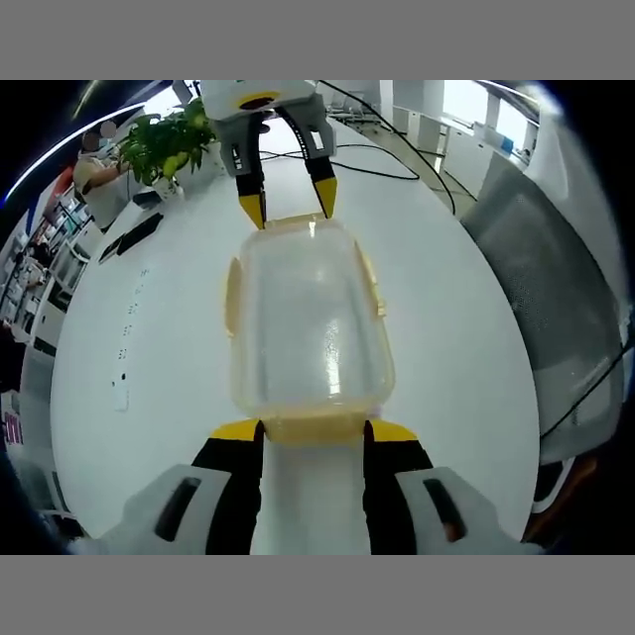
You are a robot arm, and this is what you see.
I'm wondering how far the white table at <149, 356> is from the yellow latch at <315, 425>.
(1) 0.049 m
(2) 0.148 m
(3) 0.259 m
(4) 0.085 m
3
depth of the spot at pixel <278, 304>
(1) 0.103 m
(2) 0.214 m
2
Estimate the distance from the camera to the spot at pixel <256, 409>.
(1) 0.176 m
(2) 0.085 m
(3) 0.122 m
1
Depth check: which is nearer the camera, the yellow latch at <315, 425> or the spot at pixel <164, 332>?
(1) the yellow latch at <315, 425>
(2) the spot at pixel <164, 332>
1
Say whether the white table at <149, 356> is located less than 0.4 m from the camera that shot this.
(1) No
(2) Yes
2
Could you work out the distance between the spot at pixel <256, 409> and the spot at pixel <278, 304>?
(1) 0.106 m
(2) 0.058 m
1
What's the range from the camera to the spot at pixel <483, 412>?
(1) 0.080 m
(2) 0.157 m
2
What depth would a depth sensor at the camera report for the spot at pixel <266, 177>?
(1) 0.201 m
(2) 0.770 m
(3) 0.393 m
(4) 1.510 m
3
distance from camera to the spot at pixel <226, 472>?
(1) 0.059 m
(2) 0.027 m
1
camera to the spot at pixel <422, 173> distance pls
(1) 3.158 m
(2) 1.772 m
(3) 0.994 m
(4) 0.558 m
2
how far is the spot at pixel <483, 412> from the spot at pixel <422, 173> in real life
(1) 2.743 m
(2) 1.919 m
1
